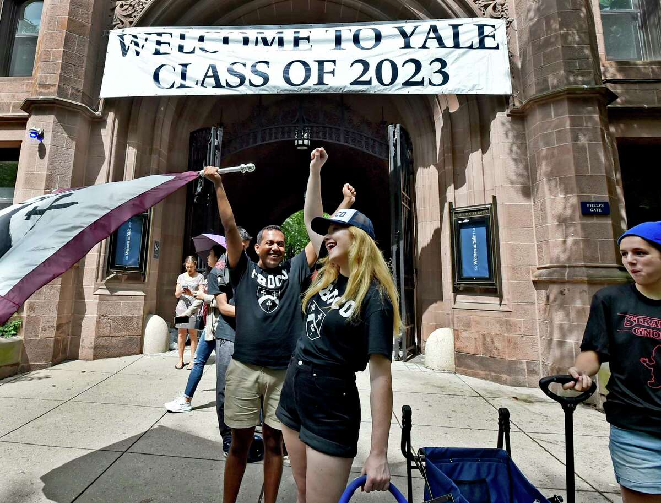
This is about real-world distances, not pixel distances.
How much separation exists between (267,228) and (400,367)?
197 inches

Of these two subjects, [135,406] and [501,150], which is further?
[501,150]

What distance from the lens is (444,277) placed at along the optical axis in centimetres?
701

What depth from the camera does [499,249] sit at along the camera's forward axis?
6.14 metres

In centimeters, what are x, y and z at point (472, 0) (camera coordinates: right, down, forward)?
(282, -497, 665)

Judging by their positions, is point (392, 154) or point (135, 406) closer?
point (135, 406)

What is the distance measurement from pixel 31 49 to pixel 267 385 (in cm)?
1020

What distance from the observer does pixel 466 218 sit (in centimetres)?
652

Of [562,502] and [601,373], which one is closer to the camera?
[562,502]

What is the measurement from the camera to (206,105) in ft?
29.4

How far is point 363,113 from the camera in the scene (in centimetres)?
1012

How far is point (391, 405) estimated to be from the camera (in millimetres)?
1457

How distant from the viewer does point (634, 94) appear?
6.40 meters

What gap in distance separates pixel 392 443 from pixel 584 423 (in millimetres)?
2683

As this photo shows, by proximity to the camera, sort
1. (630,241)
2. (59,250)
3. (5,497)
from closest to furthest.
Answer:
(630,241) → (59,250) → (5,497)

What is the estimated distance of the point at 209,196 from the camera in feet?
26.0

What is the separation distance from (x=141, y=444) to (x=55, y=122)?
6375 mm

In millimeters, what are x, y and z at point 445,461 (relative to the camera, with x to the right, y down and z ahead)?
(569, 1042, 1661)

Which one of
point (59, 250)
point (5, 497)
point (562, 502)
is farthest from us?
point (5, 497)

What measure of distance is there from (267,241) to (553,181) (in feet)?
18.1

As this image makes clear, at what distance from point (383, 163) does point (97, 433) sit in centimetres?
1252

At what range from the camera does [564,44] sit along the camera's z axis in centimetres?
589

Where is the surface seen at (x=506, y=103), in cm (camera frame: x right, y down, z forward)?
(336, -283, 641)
